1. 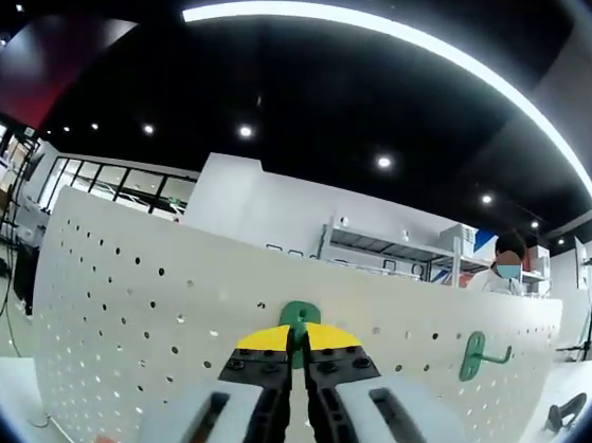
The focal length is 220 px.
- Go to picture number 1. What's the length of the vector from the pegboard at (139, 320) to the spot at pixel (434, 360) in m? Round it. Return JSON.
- {"result_m": 0.2}
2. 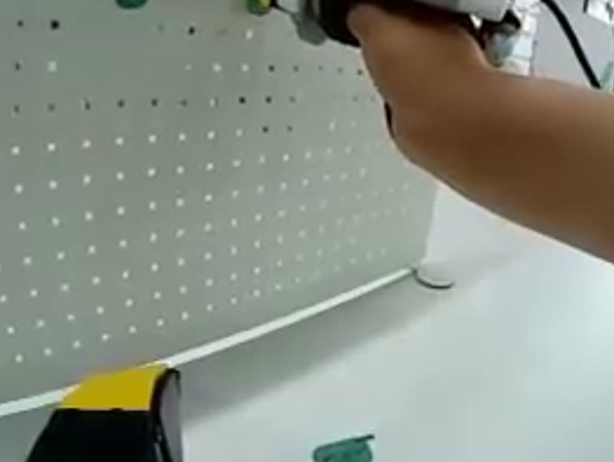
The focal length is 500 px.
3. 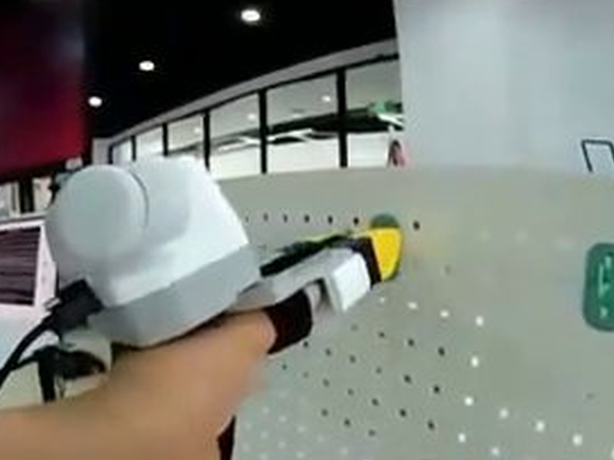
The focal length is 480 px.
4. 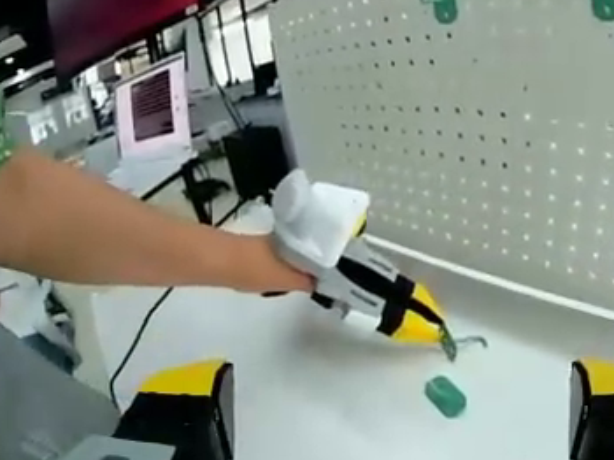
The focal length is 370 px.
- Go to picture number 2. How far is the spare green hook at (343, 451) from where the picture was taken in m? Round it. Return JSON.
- {"result_m": 0.3}
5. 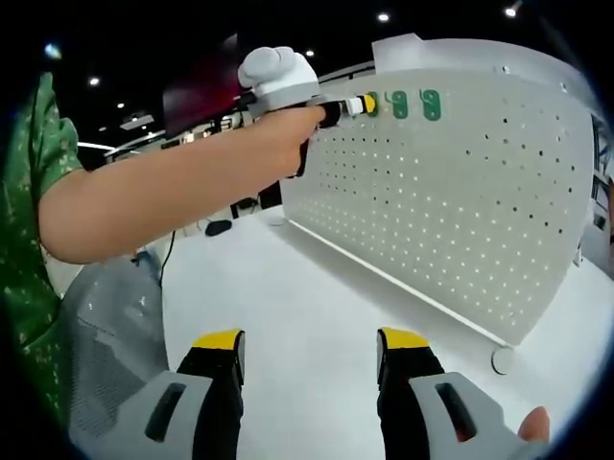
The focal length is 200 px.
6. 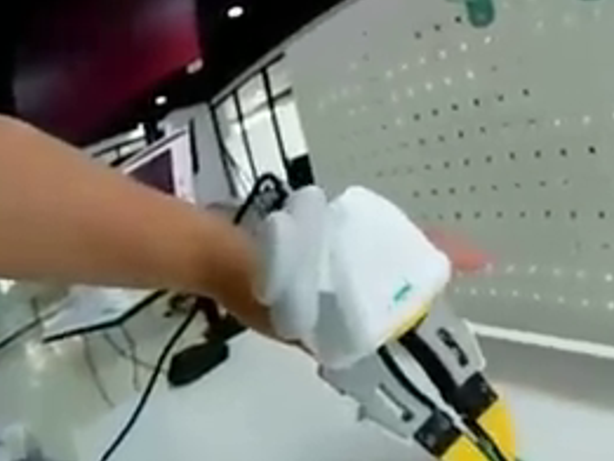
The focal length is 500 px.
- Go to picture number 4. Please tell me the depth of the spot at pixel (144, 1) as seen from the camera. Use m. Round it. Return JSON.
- {"result_m": 0.6}
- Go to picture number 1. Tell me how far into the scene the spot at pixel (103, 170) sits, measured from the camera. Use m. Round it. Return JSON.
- {"result_m": 3.4}
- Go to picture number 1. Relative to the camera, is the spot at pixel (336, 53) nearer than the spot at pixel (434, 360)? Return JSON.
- {"result": false}
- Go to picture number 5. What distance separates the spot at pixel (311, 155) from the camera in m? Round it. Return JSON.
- {"result_m": 0.4}
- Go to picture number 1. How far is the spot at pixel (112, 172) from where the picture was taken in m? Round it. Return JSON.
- {"result_m": 3.4}
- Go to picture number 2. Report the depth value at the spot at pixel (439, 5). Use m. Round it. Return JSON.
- {"result_m": 0.2}
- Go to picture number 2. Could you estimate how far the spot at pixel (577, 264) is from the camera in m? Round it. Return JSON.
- {"result_m": 0.7}
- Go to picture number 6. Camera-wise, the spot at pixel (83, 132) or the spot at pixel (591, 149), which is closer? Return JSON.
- {"result": "spot at pixel (591, 149)"}
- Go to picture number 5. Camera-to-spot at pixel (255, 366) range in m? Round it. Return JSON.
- {"result_m": 0.2}
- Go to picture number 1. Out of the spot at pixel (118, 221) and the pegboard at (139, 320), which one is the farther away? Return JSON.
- {"result": "spot at pixel (118, 221)"}
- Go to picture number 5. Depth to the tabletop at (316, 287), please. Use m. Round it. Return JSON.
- {"result_m": 0.4}
